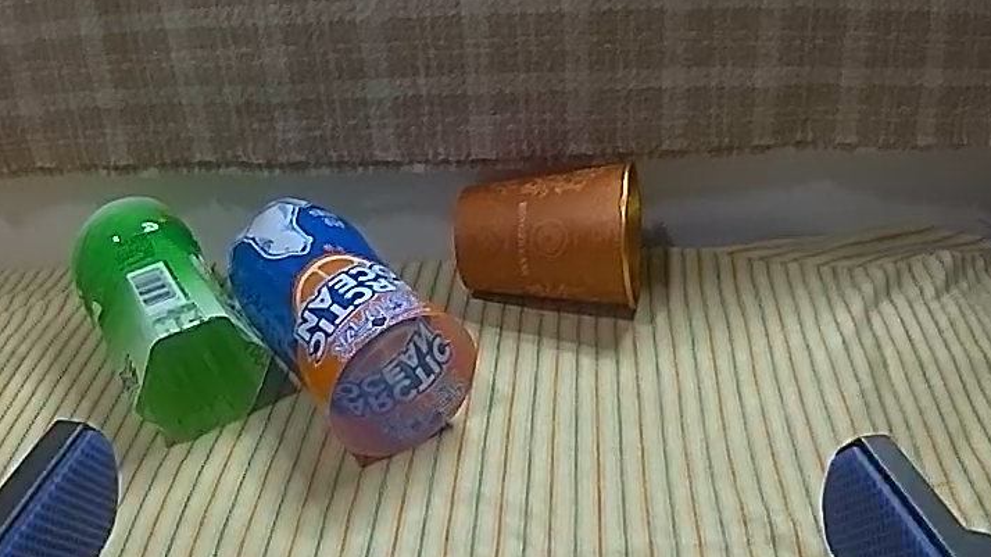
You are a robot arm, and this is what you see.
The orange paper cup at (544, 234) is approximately 5.8cm in width.
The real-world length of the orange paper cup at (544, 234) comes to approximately 8.8cm.
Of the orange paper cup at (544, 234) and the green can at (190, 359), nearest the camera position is the green can.
